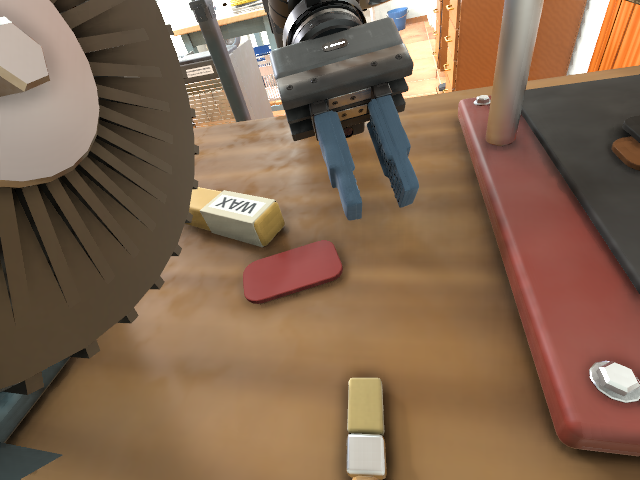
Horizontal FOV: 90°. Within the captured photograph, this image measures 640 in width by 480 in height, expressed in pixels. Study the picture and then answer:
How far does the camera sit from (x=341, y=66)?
227 millimetres

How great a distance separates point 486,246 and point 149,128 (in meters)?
0.201

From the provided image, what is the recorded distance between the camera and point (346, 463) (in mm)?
132

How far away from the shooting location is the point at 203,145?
1.465 feet

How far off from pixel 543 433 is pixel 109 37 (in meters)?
0.224

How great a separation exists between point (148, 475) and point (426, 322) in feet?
0.514

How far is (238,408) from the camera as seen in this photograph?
0.166 m

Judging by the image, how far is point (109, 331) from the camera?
225 millimetres

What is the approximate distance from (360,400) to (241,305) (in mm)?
103

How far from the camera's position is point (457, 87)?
1.944 m

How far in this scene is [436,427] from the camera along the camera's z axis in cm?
14.2

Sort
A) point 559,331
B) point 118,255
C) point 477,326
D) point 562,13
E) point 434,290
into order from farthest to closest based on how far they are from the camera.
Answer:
point 562,13
point 434,290
point 477,326
point 559,331
point 118,255

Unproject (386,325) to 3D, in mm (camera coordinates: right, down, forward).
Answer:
(38, 49, 184)

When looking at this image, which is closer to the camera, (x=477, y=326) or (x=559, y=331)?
(x=559, y=331)

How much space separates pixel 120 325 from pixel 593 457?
0.266m

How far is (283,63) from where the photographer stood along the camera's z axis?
233mm

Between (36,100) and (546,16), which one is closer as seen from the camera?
(36,100)

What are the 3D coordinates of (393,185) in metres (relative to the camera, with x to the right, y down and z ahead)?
(0.052, -0.039, 0.230)

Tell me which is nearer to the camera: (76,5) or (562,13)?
(76,5)

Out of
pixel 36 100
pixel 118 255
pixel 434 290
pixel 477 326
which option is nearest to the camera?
pixel 36 100

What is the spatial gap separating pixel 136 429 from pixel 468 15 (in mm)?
2181

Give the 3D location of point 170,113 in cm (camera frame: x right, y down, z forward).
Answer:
(-6.5, -5.5, 14.1)

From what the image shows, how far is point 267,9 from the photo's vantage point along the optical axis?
1.677 feet
